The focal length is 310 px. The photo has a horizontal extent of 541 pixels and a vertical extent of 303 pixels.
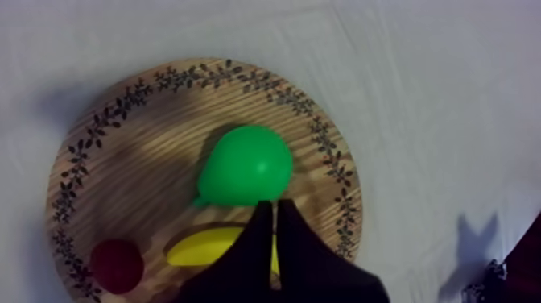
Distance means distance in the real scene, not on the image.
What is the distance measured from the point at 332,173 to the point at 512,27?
0.552 meters

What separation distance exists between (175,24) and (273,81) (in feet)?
0.382

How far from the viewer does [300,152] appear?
0.318 m

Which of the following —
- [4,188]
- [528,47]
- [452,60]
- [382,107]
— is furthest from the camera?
[528,47]

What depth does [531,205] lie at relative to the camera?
1.576 ft

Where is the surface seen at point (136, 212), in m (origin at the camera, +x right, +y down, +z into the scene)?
(-0.126, 0.055, 0.271)

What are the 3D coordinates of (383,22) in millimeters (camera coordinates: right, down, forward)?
(147, -169, 359)

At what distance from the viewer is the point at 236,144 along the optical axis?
0.247 metres

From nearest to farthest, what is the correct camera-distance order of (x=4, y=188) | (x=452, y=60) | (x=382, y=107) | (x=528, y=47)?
(x=4, y=188) < (x=382, y=107) < (x=452, y=60) < (x=528, y=47)

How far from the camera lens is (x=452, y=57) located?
15.69 inches

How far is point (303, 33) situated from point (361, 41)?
0.255ft

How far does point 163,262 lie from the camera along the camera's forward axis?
279 mm

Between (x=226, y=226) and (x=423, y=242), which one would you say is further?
(x=423, y=242)

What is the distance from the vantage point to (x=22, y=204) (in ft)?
0.774

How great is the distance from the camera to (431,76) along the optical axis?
15.07 inches

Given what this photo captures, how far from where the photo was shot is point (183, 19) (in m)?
0.286

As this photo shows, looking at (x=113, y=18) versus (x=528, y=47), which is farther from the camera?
(x=528, y=47)

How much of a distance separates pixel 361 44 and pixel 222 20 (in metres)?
0.167

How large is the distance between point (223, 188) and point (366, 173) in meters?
0.178

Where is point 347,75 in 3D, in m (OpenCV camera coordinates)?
(0.088, -0.090, 0.341)

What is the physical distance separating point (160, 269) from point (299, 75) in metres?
0.245

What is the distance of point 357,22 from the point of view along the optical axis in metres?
0.347

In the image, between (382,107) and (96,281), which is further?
(382,107)
